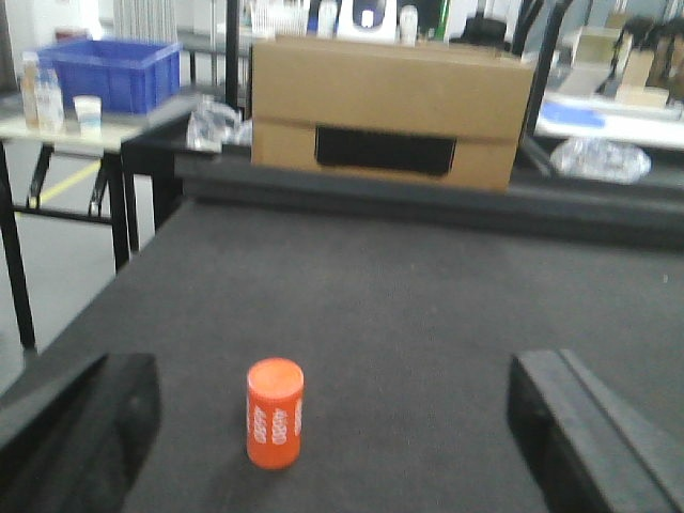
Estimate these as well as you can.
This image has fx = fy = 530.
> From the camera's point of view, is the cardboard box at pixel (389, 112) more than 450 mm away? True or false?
true
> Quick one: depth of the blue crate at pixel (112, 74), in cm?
138.4 cm
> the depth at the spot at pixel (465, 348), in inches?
23.9 in
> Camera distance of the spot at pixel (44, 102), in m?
1.300 m
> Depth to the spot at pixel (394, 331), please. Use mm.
627 mm
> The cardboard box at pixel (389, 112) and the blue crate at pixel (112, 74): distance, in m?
0.870 m
